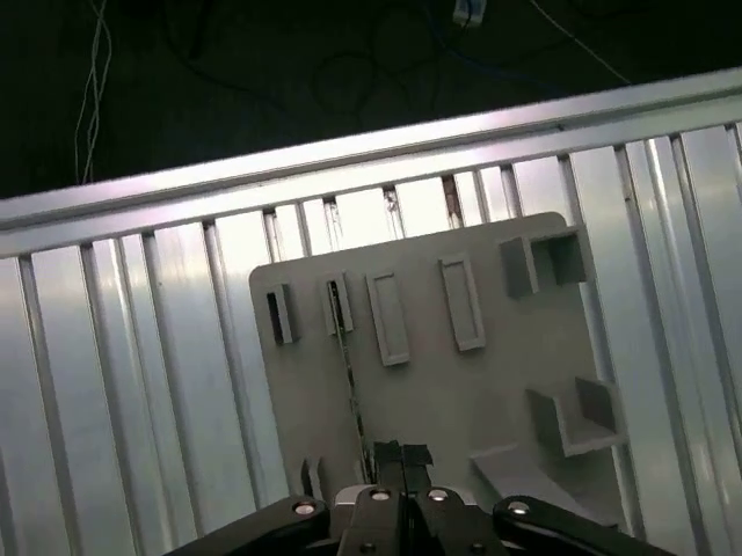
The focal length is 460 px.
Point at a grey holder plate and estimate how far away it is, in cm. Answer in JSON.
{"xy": [455, 342], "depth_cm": 29.1}
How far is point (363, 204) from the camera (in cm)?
30.1
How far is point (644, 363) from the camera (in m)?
0.303
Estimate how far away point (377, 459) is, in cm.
15.3
